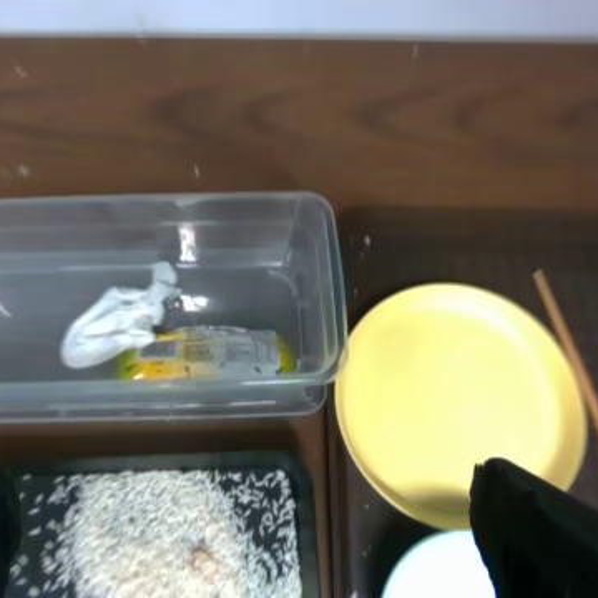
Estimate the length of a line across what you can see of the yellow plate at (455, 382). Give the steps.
Actual size ≈ 18.6 cm
Opposite edges: (345, 442), (566, 359)
Size in pixels = √((566 - 345)² + (442 - 359)²) = 236 px
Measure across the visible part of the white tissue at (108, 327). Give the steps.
Actual size ≈ 10.3 cm
Opposite edges: (60, 354), (178, 289)
Size in pixels = √((178 - 60)² + (354 - 289)²) = 135 px
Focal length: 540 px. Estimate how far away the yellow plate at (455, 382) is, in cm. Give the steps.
Depth = focal length · actual size / size in pixels = 540 · 18.6 / 236 = 42.6 cm
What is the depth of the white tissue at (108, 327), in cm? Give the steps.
Depth = focal length · actual size / size in pixels = 540 · 10.3 / 135 = 41.2 cm
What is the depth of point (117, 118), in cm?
51.9
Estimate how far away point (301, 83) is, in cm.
53.2
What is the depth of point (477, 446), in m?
0.402
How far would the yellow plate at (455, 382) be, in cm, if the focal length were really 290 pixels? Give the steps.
Depth = focal length · actual size / size in pixels = 290 · 18.6 / 236 = 22.9 cm
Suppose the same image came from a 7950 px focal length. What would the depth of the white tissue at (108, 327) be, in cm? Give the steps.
Depth = focal length · actual size / size in pixels = 7950 · 10.3 / 135 = 606.6 cm
